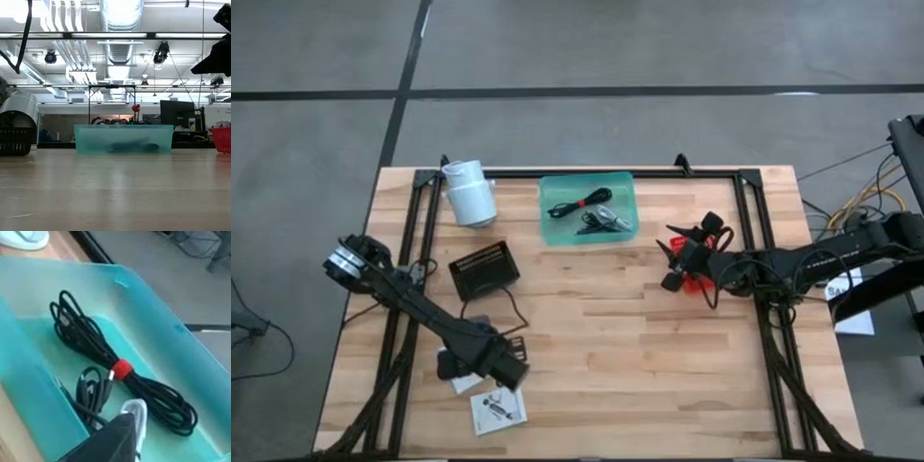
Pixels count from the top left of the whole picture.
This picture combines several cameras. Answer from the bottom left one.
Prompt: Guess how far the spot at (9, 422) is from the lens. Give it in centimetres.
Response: It's roughly 32.0 cm from the lens.

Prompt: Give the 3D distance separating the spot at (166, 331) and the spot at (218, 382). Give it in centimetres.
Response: Around 8.5 cm.

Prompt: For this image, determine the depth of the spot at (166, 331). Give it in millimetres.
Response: Approximately 445 mm.

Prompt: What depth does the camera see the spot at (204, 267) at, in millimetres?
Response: About 3301 mm.

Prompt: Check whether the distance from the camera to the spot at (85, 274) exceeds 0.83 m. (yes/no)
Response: no

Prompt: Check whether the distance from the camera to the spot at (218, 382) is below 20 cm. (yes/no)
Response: no

